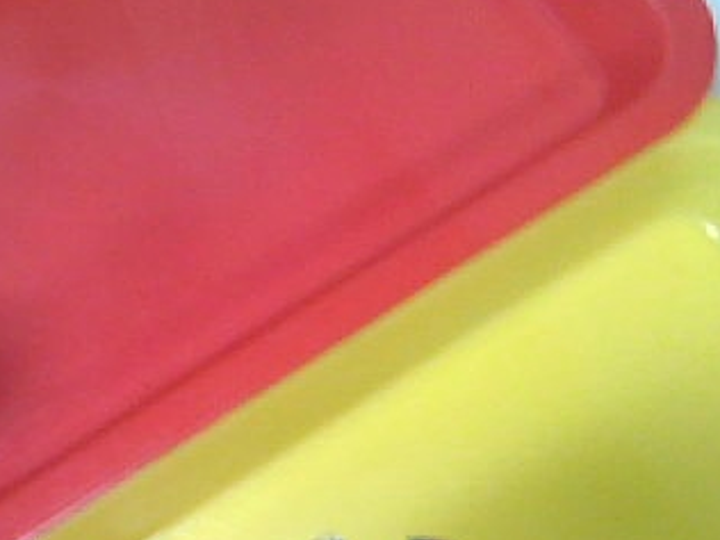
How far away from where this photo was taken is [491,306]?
319mm

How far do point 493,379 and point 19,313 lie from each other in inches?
5.46

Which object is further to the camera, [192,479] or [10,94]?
[10,94]

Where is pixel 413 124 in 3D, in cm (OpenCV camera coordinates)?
(1.6, -4.3, 34.3)

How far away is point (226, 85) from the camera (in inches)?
13.73

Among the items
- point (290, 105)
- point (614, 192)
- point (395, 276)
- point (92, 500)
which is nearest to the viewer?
point (92, 500)

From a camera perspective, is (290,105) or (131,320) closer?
(131,320)

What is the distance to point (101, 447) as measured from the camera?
0.281 m

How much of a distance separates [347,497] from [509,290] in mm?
73

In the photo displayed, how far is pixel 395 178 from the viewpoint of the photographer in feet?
1.104

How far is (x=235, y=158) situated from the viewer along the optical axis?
34.0cm

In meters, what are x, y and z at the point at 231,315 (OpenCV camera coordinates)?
(-0.037, 0.013, 0.321)

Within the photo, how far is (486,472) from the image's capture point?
0.307 m

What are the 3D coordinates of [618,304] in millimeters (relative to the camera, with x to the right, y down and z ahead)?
(71, 10, 324)

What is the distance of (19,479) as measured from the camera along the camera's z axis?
30.3 centimetres

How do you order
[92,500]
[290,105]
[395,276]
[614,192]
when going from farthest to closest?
[290,105] > [614,192] > [395,276] > [92,500]

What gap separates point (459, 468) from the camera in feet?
1.010

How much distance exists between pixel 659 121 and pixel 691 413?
0.256 ft

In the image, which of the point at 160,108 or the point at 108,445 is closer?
the point at 108,445

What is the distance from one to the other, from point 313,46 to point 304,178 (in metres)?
0.045

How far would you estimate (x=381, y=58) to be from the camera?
35.1 cm

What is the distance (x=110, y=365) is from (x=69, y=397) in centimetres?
1.5
